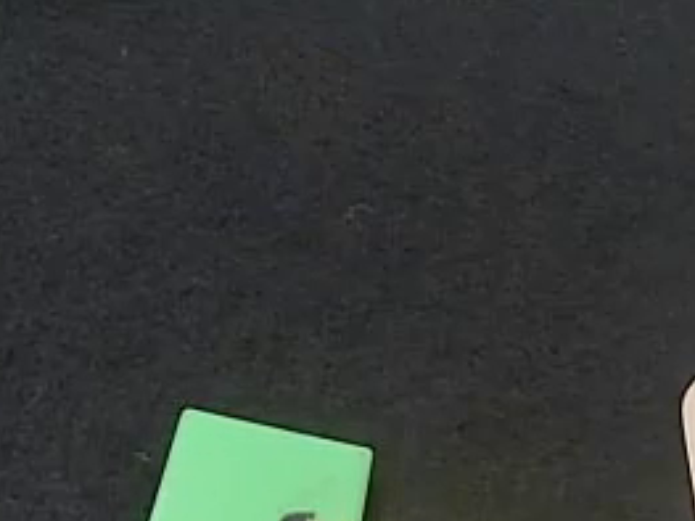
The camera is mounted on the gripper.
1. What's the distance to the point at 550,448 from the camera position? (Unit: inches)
I'd say 9.0 inches.
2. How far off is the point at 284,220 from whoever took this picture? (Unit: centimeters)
About 25.5 centimeters from the camera.
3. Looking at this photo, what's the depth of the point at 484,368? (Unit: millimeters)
The point at 484,368 sits about 238 millimeters away.
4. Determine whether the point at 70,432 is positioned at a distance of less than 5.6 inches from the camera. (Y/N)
N
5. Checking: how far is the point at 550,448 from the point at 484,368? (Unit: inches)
Around 0.8 inches, point to point.
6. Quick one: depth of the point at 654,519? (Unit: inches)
Roughly 8.7 inches.
